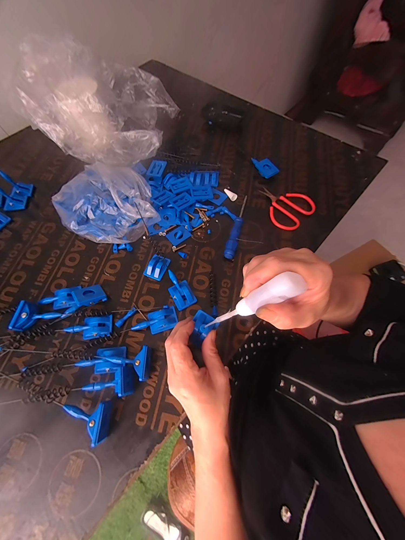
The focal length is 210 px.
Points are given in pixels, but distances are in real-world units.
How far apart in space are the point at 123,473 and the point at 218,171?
1.758ft

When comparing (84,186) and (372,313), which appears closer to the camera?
(372,313)

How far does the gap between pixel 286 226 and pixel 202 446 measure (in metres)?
0.368

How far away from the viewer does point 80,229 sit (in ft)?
1.290

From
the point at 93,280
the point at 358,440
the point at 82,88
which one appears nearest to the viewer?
the point at 358,440

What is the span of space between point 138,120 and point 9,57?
351mm

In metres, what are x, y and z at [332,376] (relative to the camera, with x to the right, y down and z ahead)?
(0.150, 0.122, 0.242)

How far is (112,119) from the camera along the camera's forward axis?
18.37 inches

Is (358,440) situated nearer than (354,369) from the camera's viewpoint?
Yes

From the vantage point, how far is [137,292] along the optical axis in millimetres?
363

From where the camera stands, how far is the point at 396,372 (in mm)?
199

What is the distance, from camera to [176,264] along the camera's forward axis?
0.384 meters

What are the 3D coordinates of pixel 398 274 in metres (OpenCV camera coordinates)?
(0.612, 0.015, 0.658)

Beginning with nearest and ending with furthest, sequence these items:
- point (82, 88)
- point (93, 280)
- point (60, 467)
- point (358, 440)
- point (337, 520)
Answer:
point (337, 520), point (358, 440), point (60, 467), point (93, 280), point (82, 88)

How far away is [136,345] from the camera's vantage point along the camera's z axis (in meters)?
0.325

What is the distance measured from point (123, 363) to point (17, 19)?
788 millimetres

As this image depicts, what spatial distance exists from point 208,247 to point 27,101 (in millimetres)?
453

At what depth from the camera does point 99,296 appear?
347 millimetres

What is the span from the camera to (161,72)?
27.01 inches

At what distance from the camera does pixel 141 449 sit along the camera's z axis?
10.68 inches

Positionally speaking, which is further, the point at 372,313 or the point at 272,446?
the point at 372,313

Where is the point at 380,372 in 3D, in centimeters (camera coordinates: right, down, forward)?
(17.5, 10.1, 20.8)

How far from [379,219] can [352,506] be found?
1.610 metres
